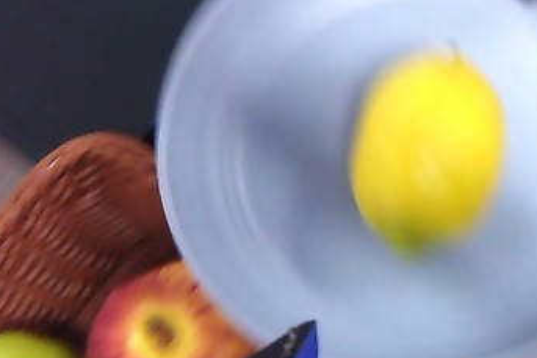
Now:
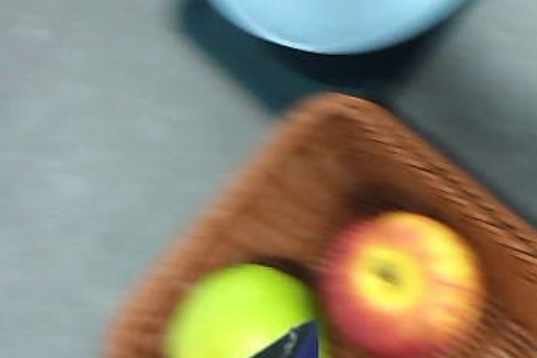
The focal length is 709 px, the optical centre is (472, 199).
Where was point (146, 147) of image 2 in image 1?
out of view
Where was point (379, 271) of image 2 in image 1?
[153, 326]
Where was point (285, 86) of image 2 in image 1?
[38, 120]
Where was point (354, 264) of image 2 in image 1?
[122, 324]
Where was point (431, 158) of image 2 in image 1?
hidden
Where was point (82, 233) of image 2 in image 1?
out of view
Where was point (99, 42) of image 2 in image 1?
out of view
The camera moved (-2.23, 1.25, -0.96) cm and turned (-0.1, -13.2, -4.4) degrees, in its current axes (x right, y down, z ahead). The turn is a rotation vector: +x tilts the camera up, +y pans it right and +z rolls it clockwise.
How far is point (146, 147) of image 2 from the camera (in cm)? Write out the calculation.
In image 1: out of view, so can't triangulate
Estimated depth ≈ 47.8 cm
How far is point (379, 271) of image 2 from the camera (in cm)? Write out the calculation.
In image 1: (153, 326)
Lens distortion: small
With the camera's turn undone = (153, 326) rotated by (0.1, 13.2, 4.4) degrees = (326, 299)
Disparity in x = 326 - 379 = -53 px
Pixels from centre = 326 - 472 = -146 px
Depth = (focal length × move right - pixels from centre × move ahead) / disparity = (709 × (-2.23) - (-146) × (-0.96)) / (-53) = (-1581.07 - 140.16) / (-53) = -1721.23 / (-53) = 32.5 cm
